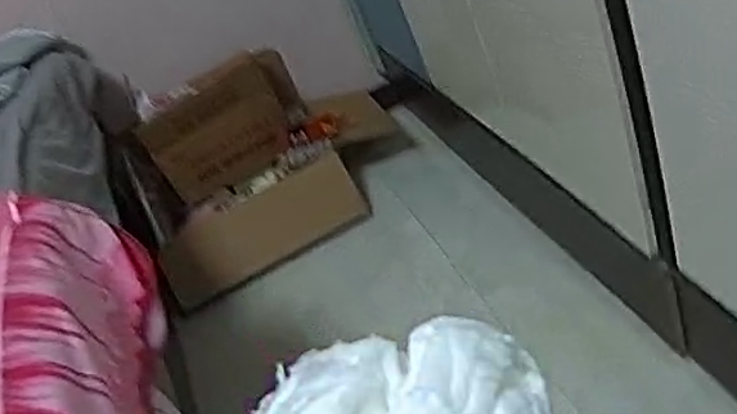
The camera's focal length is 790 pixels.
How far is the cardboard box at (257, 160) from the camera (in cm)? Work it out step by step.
Real size ≈ 40.4 cm
Edge pixels: (210, 72), (305, 248)
Size in the image = √((305 - 210)² + (248 - 72)²) = 200 px
Distance = focal length · real size / size in the image = 790 · 40.4 / 200 = 159.6 cm
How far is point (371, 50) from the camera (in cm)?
186.6
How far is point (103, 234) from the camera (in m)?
0.851
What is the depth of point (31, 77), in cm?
135.2
